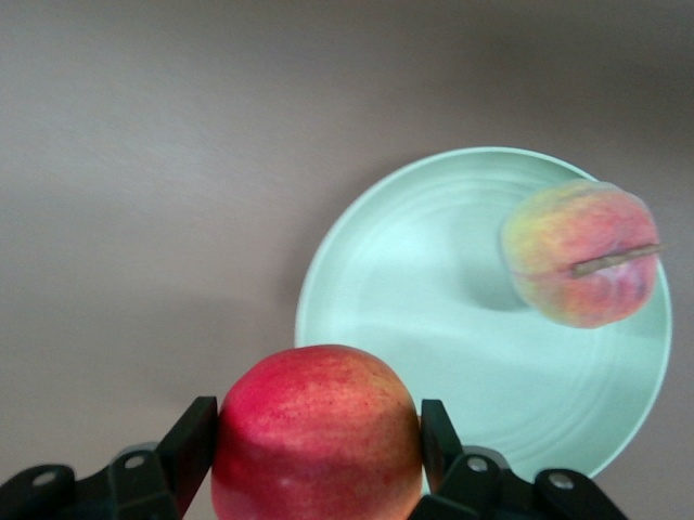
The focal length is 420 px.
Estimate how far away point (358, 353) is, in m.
0.157
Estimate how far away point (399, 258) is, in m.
0.269
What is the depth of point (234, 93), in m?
0.261
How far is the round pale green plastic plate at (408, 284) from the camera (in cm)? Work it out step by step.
Real span: about 22.3 cm
Edges: (351, 206), (658, 388)
Apparent span = sqrt((658 - 351)^2 + (388 - 206)^2) = 357 px
Depth = focal length * real span / apparent span = 420 * 22.3 / 357 = 26.2 cm
